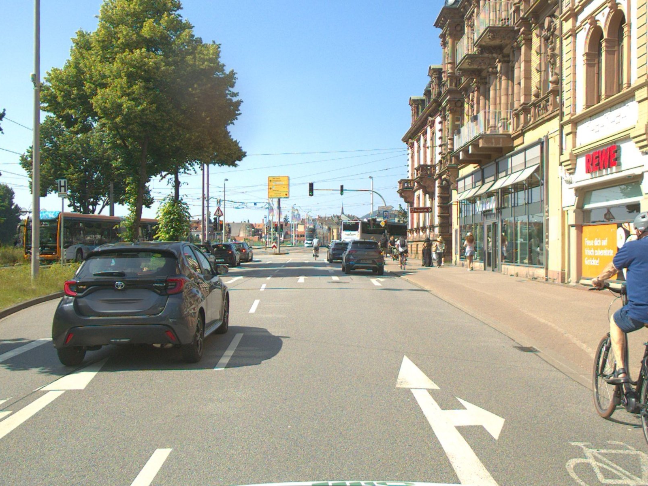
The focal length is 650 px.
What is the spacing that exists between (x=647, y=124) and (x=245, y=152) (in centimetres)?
2899

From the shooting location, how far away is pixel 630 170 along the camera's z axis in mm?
16520

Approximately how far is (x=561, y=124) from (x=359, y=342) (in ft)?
49.1

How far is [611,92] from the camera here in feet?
59.7

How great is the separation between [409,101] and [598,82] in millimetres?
37412

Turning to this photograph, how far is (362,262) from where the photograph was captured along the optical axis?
2946cm

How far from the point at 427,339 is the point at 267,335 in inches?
100

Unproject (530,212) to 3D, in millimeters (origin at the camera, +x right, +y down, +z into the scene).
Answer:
(7830, -1082, 24699)

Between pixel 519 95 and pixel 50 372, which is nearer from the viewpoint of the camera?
pixel 50 372

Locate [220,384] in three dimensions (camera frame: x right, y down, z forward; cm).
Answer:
(-113, 148, 716)

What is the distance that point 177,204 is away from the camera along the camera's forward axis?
40043 mm

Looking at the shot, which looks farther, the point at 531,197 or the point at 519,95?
the point at 519,95

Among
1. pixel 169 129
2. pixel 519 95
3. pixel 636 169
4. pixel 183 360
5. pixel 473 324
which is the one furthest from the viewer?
pixel 169 129

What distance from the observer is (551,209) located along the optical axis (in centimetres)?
2273

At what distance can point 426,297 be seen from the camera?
17.9 m

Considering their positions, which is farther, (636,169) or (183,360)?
(636,169)

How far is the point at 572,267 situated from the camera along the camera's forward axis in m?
21.2

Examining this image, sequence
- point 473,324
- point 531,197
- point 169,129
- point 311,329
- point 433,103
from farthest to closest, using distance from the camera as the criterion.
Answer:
point 433,103 → point 169,129 → point 531,197 → point 473,324 → point 311,329

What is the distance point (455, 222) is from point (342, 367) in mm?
31376

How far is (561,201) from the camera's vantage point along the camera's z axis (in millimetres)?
21682

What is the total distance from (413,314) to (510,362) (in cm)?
517

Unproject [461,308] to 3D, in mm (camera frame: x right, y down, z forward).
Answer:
(3186, 1442, 15181)

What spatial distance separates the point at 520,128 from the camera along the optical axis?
1011 inches
